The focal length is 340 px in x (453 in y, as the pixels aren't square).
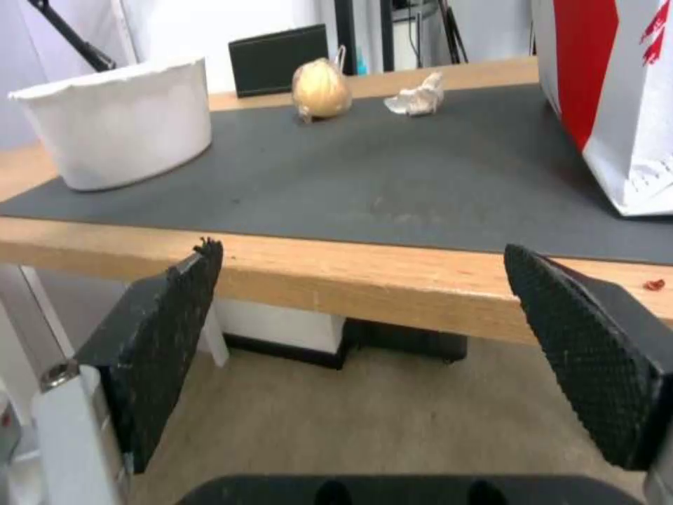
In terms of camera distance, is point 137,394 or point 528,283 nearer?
point 137,394

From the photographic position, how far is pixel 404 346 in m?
1.29

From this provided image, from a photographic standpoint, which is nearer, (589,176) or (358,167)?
(589,176)

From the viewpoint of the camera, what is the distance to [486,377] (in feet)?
3.75

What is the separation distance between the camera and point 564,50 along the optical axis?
25.3 centimetres

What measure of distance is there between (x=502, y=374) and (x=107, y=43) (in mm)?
1448

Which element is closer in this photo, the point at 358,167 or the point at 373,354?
the point at 358,167

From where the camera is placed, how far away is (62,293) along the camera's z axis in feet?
3.30

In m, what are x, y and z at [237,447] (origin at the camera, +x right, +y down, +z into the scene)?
(-0.329, 0.487, 1.103)

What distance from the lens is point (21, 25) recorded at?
3.128ft

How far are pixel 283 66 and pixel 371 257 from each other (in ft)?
2.07

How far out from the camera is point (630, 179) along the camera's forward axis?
213 mm

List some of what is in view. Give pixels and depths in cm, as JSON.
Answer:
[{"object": "crumpled tissue", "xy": [419, 97], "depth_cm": 45.6}]

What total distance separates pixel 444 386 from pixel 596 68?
3.425 ft

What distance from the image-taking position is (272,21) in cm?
87.5

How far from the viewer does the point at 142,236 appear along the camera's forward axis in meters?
0.33

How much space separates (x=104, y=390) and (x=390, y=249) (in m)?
0.20

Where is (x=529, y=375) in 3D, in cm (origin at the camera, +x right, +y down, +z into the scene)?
(63.6, 31.8, 112.3)
